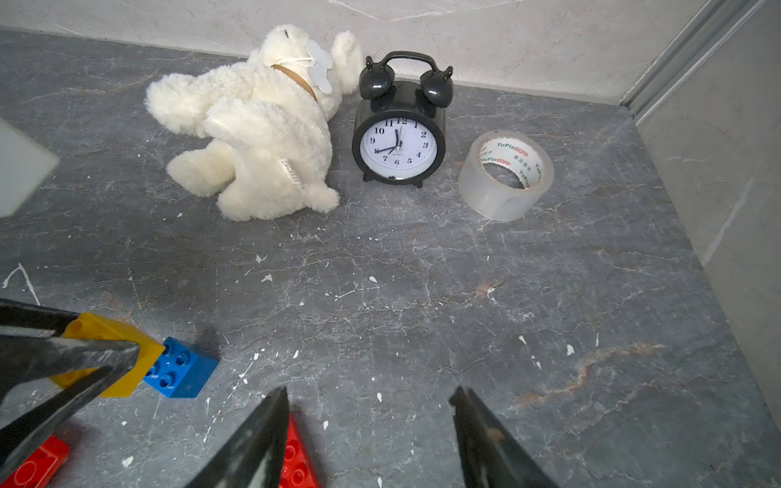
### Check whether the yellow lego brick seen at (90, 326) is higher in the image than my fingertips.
yes

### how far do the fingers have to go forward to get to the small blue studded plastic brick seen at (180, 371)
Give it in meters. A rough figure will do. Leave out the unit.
0.08

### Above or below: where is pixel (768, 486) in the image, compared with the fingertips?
below

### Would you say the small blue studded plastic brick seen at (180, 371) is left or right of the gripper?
left

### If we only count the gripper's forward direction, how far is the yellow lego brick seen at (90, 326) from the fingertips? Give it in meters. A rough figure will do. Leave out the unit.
0.05

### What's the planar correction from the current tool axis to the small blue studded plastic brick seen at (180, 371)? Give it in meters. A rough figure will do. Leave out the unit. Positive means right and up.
-0.15, -0.08

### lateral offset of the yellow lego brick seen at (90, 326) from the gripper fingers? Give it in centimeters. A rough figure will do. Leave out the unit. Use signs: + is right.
-16

